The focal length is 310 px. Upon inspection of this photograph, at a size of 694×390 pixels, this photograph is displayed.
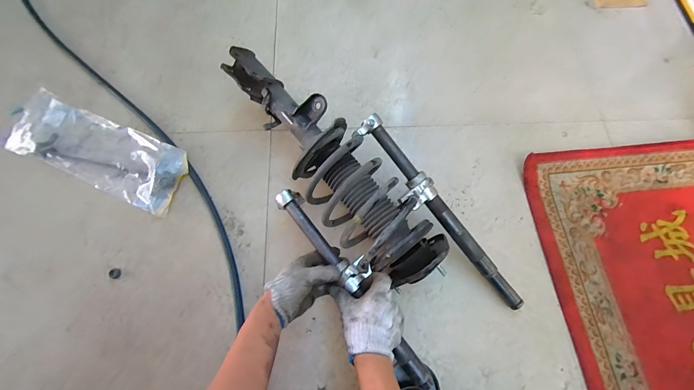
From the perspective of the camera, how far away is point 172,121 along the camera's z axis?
0.719 metres

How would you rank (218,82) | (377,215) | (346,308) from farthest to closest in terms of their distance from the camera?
(218,82), (377,215), (346,308)

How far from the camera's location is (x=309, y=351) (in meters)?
0.564

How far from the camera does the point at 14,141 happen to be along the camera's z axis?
0.683 metres

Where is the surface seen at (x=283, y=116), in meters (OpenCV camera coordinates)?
(-0.130, -0.160, 0.625)

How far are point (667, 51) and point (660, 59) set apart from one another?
0.122 feet

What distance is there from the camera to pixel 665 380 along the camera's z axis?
1.865 feet

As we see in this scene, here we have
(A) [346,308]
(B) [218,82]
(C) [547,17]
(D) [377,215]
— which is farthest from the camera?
(C) [547,17]

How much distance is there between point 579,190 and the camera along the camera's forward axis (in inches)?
26.61

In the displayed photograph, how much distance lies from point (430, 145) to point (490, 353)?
44.4 cm

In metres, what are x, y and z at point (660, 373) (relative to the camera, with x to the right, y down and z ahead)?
(0.587, 0.335, 0.572)

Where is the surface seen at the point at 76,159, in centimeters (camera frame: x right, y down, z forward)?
(-57.5, -7.6, 65.0)

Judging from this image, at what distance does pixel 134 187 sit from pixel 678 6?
153.2cm

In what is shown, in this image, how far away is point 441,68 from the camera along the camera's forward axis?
78.8 cm

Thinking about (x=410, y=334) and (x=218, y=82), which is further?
(x=218, y=82)

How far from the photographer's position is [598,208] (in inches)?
26.18

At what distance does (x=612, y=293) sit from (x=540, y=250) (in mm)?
151

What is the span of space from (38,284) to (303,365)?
53.4 cm

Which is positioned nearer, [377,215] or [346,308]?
[346,308]

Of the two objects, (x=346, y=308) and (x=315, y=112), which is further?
(x=315, y=112)

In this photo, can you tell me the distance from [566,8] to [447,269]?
849 millimetres

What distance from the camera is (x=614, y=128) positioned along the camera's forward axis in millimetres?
733

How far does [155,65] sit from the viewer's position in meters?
0.768
